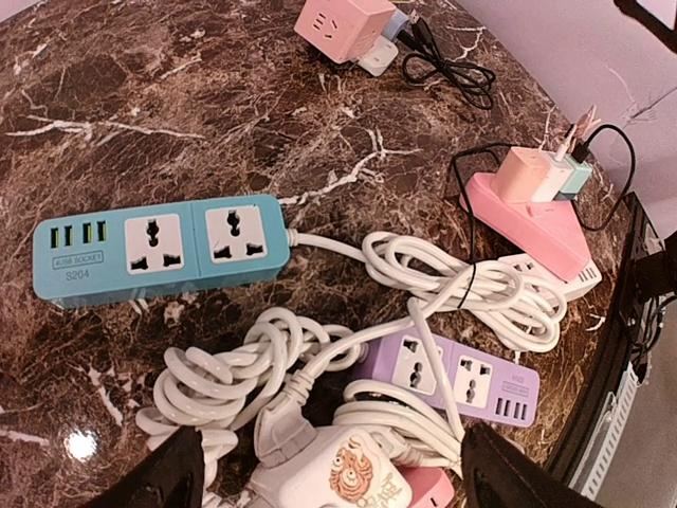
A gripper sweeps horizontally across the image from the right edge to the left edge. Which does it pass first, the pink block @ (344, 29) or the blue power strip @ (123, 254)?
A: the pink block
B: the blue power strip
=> A: the pink block
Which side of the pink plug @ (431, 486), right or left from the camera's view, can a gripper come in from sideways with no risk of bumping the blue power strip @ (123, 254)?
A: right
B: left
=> A: right
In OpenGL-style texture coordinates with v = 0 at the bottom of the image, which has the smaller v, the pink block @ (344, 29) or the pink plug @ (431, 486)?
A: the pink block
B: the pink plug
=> B: the pink plug
